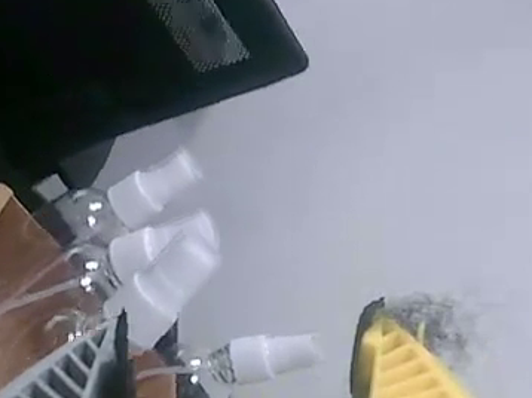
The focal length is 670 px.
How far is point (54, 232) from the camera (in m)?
0.315
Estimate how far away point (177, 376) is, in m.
0.327
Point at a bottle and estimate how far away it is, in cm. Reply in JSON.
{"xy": [82, 214], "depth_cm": 30.6}
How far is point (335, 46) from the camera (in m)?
1.148
